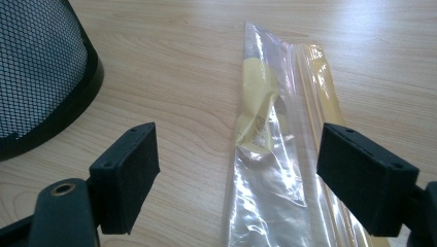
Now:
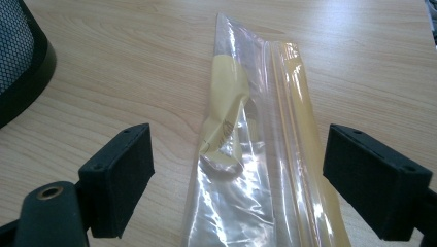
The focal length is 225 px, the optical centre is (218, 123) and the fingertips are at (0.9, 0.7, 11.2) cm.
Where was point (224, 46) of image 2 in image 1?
[252, 51]
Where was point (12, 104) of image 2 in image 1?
[73, 109]
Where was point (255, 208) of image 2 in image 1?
[288, 193]
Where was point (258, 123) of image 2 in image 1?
[288, 118]
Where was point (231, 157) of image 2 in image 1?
[264, 148]
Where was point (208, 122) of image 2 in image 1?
[242, 118]
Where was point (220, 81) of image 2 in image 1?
[250, 82]
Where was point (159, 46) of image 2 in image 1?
[191, 54]
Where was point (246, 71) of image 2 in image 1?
[274, 72]
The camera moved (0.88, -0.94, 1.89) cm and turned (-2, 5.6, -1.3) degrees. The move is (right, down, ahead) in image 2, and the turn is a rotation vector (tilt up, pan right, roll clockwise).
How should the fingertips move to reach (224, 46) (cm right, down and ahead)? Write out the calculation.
Same point in image 1: (252, 51)
Lens distortion: small
Corrected for the turn = (252, 51) rotated by (2, -5.6, 1.3) degrees = (232, 44)
Shift in x = 232 - 224 = 8 px, too small to triangulate
Estimated depth ≈ 20.2 cm
Right of the camera = (x - centre x) * depth / focal length = (224 - 218) * 20.2 / 225 = 0.5 cm
Down from the camera = (y - centre y) * depth / focal length = (46 - 123) * 20.2 / 225 = -6.9 cm
From the fingertips = (right, down, depth) - fingertips = (0.5, -6.9, 20.2) - (0.9, 0.7, 11.2) = (-0.4, -7.6, 9.0) cm
Between the fingers? no
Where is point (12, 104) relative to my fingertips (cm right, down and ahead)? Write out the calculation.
Same point in image 1: (73, 109)
Lens distortion: small
Corrected for the turn = (73, 109) rotated by (2, -5.6, 1.3) degrees = (40, 96)
Shift in x = 40 - 12 = 28 px
Pixels from centre = 40 - 218 = -178 px
Depth = (focal length * move right - pixels from centre * move ahead) / shift = (225 * 0.88 - (-178) * 1.89) / 28 = (198 - (-336.42)) / 28 = 534.42 / 28 = 19.1 cm
Right of the camera = (x - centre x) * depth / focal length = (12 - 218) * 19.1 / 225 = -17.5 cm
Down from the camera = (y - centre y) * depth / focal length = (104 - 123) * 19.1 / 225 = -1.6 cm
From the fingertips = (right, down, depth) - fingertips = (-17.5, -1.6, 19.1) - (0.9, 0.7, 11.2) = (-18.4, -2.3, 7.9) cm
Between the fingers? no
